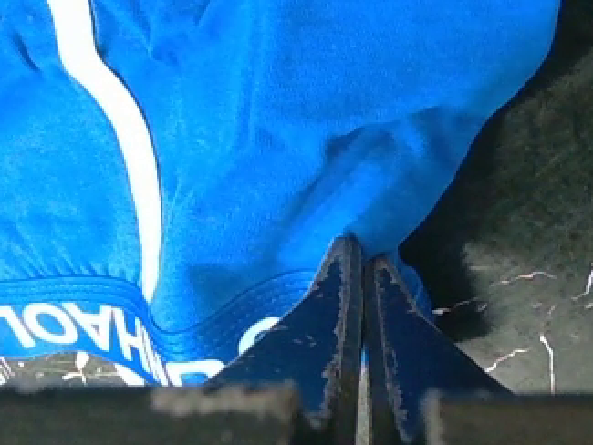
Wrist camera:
<question>What distance separates the underwear seen at x=238, y=8 from the camera? I need it in cm. Number only.</question>
<answer>13</answer>
<question>please estimate depth for the point at x=250, y=208
I need it in cm. Number only.</question>
<answer>15</answer>
<question>Depth check: which is nearer the camera, the point at x=418, y=378 or the point at x=274, y=212?</question>
<answer>point at x=418, y=378</answer>
